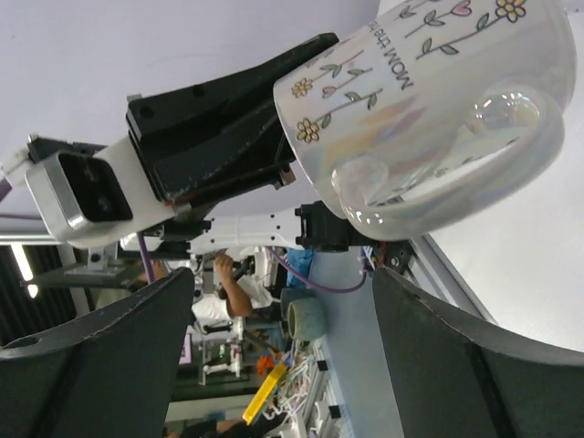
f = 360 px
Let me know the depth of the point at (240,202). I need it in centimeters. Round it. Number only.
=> 91
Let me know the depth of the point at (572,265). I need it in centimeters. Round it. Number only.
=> 30
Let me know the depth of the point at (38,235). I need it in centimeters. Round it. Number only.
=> 82
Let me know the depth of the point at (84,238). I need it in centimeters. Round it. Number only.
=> 19
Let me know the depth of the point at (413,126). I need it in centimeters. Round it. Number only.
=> 15
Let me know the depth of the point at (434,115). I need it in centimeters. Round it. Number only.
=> 15
